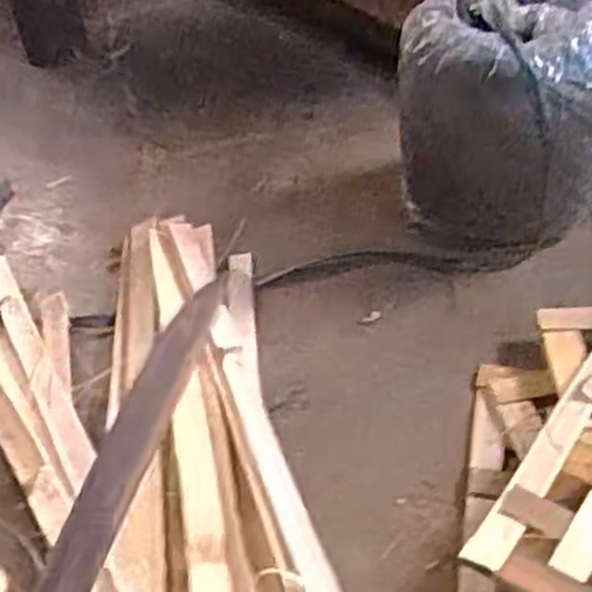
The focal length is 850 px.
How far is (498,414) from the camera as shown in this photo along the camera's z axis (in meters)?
0.61

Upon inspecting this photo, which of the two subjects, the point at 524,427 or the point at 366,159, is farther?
the point at 366,159

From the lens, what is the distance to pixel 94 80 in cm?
105.9

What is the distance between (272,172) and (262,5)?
42.1 centimetres

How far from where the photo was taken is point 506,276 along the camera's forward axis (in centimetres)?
71.4

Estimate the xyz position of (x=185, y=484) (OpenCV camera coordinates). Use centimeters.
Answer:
(-7.2, 12.3, 56.0)

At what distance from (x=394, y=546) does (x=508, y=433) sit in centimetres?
11.9

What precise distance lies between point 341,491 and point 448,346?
158mm

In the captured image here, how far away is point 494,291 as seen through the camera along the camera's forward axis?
706mm

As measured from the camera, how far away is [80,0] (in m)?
1.14

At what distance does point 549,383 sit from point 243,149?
0.44 metres

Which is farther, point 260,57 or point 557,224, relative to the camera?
point 260,57

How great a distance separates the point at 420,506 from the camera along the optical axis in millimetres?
570

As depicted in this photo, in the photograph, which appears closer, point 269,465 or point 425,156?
point 269,465

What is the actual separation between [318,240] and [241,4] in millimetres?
566

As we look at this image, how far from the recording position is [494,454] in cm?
58.8

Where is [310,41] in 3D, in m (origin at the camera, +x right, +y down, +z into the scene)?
(0.020, -0.334, 1.127)

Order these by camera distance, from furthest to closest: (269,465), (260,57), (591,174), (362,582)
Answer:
(260,57) → (591,174) → (269,465) → (362,582)

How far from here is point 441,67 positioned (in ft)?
2.25

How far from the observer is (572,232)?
2.526ft

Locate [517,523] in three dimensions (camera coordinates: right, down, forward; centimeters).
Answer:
(13.3, 13.7, 50.4)

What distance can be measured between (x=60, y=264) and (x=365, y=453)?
1.157ft

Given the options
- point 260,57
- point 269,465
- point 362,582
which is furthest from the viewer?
point 260,57
